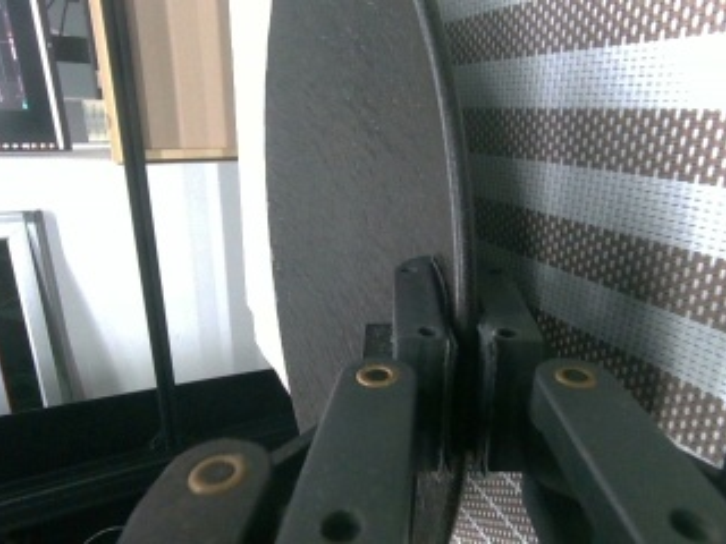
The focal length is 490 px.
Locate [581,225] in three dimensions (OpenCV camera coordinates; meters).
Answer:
(0.046, -0.010, 0.100)

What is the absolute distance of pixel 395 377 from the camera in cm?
7.3

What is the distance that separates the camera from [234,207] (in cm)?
140.6

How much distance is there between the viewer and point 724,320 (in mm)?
75

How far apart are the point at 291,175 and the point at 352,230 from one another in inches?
2.60

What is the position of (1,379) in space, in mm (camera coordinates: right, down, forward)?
(-883, 264, 1256)

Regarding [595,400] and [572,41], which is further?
[572,41]

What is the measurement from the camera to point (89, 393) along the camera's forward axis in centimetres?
135.1

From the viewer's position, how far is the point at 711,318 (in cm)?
7.7

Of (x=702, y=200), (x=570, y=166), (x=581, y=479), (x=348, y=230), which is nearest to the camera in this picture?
(x=581, y=479)

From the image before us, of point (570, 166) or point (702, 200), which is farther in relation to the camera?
point (570, 166)

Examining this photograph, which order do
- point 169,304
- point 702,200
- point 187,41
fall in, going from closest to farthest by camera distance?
1. point 702,200
2. point 187,41
3. point 169,304

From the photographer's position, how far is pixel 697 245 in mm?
78

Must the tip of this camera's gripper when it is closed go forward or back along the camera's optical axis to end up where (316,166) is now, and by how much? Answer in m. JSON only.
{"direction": "forward", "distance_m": 0.099}

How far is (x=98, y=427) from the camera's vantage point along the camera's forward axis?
126.9cm

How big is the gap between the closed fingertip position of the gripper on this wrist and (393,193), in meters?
0.050

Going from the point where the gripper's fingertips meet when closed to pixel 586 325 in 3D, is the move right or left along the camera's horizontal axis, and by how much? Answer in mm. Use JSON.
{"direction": "right", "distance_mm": 31}

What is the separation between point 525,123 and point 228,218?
1.364m

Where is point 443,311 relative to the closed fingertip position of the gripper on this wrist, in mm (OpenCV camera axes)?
(-2, 0, -24)

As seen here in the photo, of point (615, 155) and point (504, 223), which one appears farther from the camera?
point (504, 223)

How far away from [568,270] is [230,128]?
1.387 meters

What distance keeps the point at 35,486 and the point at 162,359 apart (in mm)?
367

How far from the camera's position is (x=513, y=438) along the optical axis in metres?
0.077

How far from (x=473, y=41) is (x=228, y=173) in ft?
4.396

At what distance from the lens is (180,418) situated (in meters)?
1.257

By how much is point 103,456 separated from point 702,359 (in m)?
1.467

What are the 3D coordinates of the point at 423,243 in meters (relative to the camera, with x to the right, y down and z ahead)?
(0.016, -0.007, 0.127)
